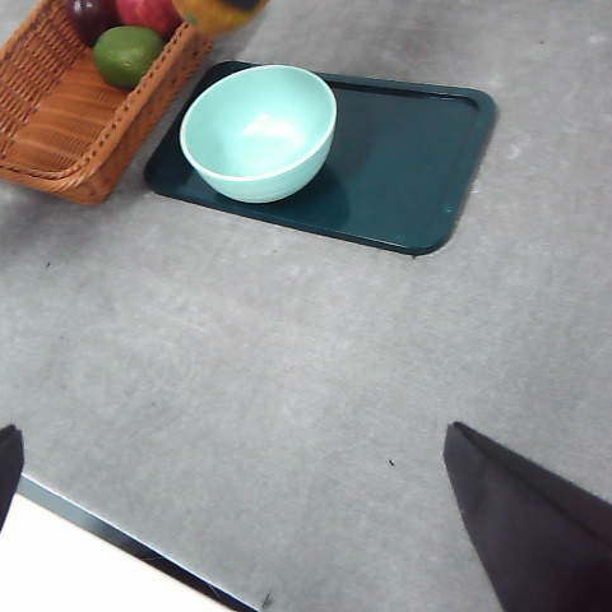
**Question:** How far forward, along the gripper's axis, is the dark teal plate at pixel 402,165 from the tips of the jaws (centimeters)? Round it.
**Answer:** ~36 centimeters.

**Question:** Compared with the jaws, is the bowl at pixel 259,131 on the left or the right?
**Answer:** Right.

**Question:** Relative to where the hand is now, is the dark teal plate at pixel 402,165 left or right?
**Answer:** Right.

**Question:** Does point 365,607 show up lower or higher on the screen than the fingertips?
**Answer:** Lower.

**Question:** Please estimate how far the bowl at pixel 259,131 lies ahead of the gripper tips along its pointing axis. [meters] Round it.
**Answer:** ~0.41 meters.

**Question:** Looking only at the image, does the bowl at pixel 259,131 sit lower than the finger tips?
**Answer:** No.

